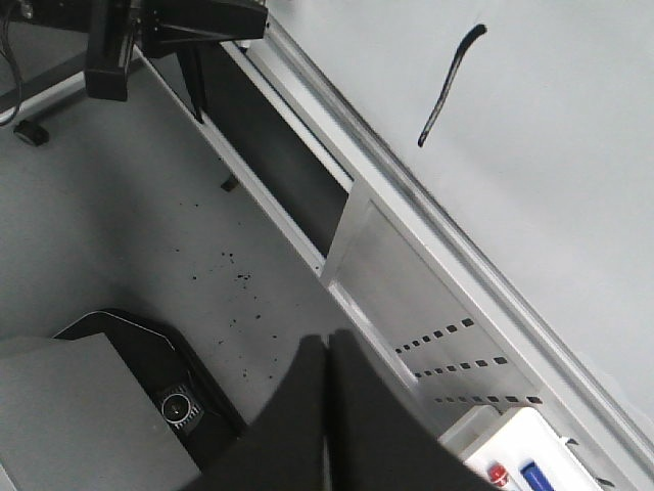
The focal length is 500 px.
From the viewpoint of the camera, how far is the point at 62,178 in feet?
3.940

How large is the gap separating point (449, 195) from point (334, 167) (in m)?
0.154

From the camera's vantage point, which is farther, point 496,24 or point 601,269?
point 601,269

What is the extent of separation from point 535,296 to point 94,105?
126.3cm

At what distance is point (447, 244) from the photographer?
0.374m

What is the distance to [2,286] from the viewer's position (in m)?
1.094

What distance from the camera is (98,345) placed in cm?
85.3

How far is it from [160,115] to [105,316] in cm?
55.3

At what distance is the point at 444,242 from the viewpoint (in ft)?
1.231

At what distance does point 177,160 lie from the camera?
1246 mm

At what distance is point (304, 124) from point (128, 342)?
69.3cm

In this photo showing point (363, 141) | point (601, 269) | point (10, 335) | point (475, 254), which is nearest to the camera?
point (601, 269)

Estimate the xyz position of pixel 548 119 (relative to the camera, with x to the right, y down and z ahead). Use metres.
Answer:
(0.092, -0.049, 0.213)

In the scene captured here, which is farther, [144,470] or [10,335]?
[10,335]

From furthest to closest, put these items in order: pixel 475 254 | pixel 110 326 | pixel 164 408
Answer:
pixel 110 326, pixel 164 408, pixel 475 254

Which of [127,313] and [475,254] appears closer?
[475,254]

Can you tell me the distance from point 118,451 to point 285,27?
59.8cm

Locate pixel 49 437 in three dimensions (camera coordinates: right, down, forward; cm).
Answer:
(-32.8, 23.6, 58.9)

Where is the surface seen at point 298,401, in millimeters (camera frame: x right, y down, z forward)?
(-5, 27, 83)

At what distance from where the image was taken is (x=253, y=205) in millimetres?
1229

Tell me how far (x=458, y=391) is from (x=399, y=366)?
0.119 m

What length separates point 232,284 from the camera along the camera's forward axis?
115.4 centimetres

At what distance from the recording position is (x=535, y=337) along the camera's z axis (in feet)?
1.046
